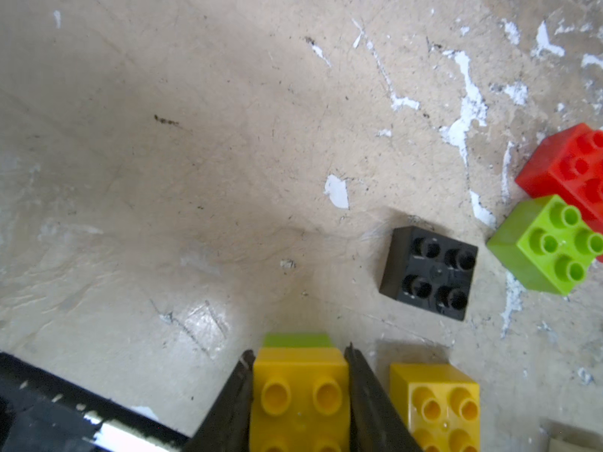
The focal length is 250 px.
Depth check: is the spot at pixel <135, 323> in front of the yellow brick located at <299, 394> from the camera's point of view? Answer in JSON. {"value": false}
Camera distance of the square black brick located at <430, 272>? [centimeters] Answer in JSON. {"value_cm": 11.0}
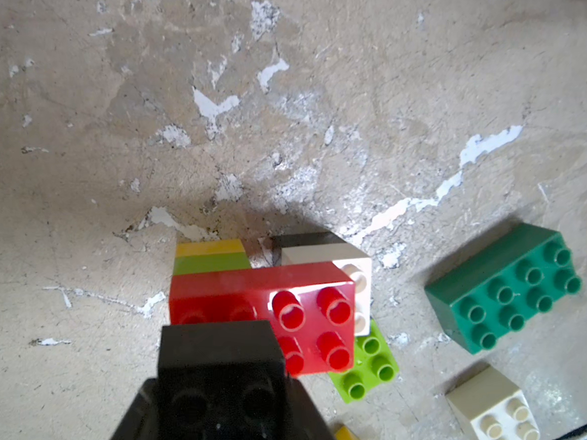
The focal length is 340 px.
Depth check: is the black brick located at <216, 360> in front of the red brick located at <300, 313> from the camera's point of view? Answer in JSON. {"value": true}
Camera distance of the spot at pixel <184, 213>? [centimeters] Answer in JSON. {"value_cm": 15.6}
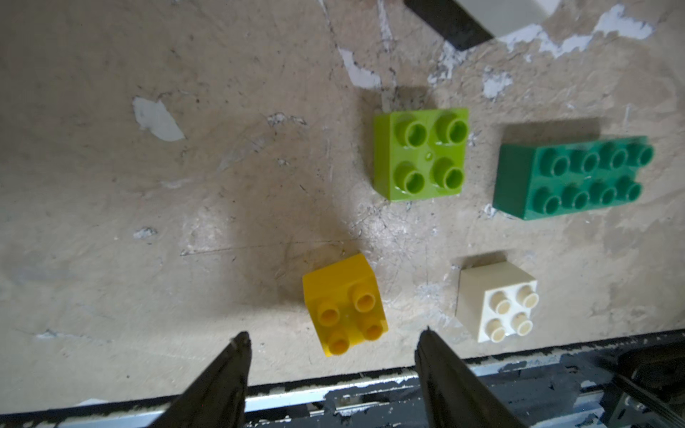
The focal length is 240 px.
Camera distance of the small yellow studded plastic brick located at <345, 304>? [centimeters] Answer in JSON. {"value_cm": 10.5}
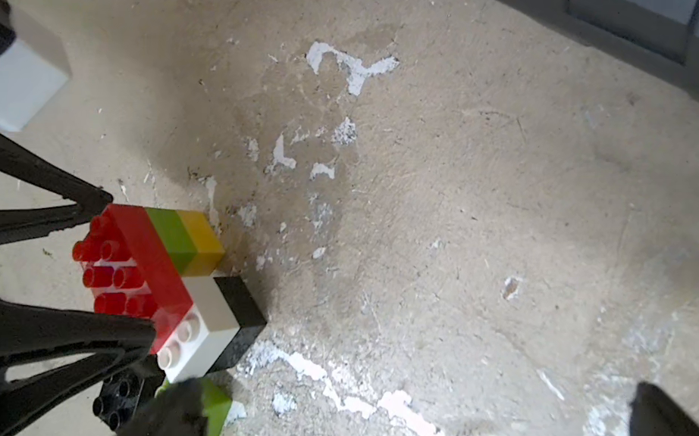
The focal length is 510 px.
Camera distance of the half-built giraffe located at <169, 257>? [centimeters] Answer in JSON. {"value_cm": 27.3}
